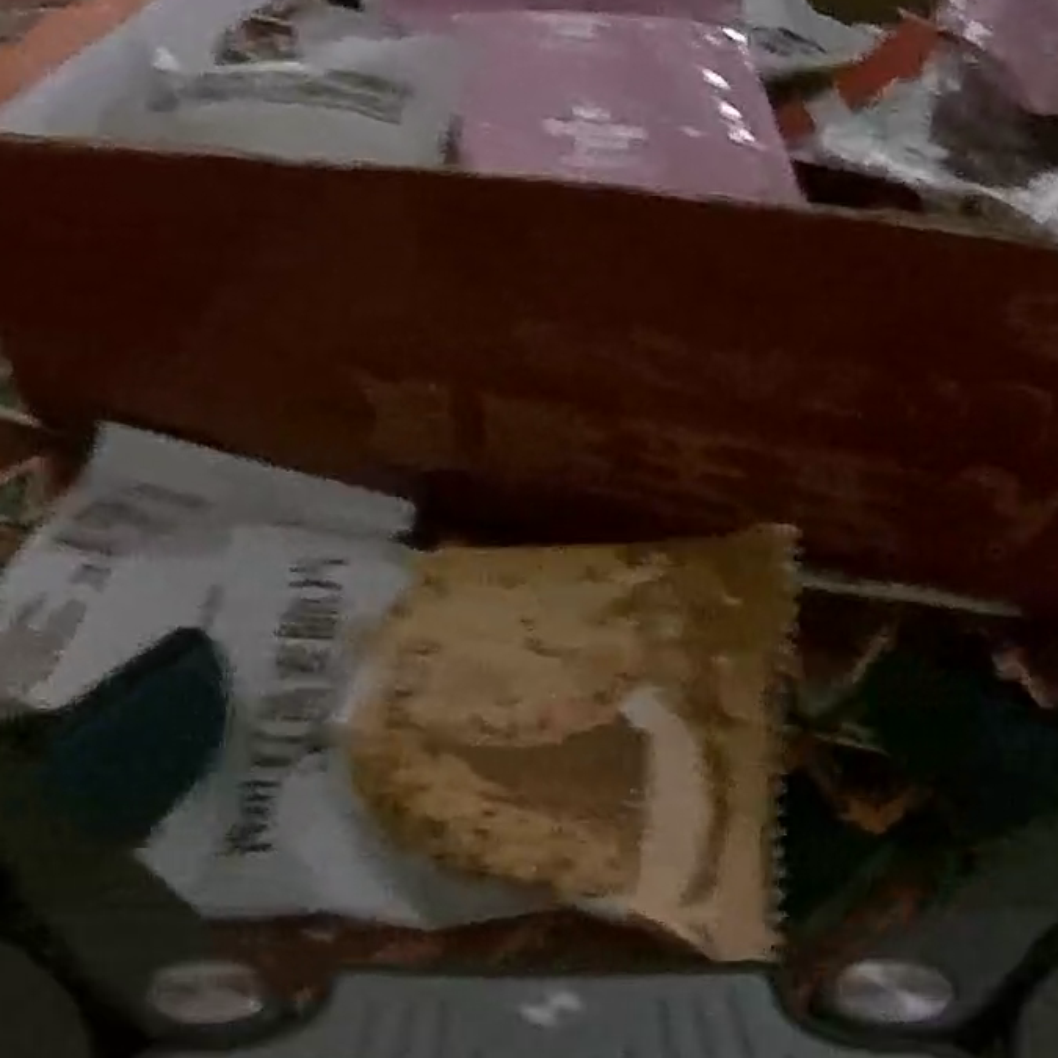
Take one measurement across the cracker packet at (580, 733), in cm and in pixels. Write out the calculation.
Physical span ≈ 5.1 cm
Endpoints: (345, 719), (780, 745)
Span in the image = √((780 - 345)² + (745 - 719)²) = 436 px
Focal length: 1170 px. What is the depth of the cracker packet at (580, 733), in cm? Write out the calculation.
Distance = focal length · physical span / span in the image = 1170 · 5.1 / 436 = 13.7 cm
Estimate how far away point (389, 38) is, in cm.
20.8
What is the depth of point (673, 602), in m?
0.149
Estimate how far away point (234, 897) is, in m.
0.120
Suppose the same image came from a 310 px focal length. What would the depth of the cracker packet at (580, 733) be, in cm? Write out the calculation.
Distance = focal length · physical span / span in the image = 310 · 5.1 / 436 = 3.6 cm
